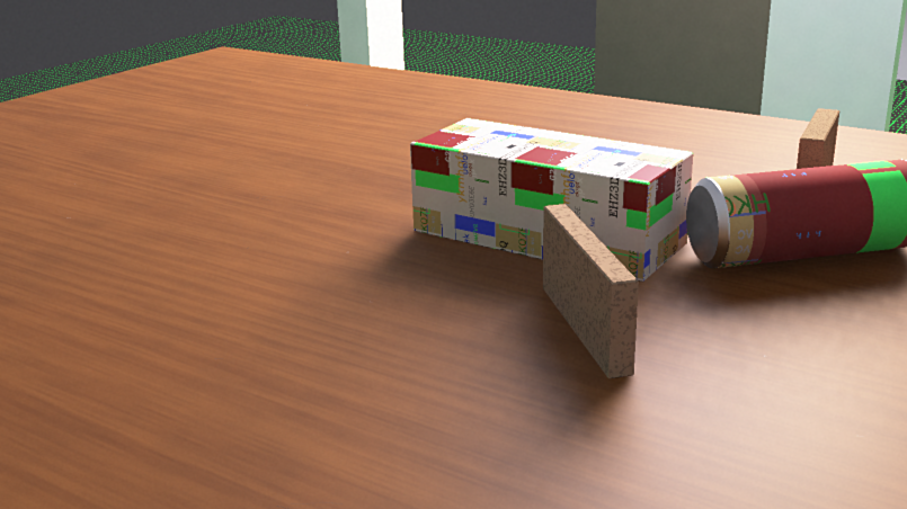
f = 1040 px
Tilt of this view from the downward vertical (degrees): 67
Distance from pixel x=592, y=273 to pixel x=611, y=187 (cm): 10
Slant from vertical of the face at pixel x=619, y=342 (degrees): 0
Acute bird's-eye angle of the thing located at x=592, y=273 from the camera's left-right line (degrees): 78
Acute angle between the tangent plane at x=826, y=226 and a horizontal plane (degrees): 87
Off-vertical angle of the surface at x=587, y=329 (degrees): 0
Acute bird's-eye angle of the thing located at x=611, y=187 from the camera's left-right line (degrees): 34
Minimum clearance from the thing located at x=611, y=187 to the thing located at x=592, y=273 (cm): 3
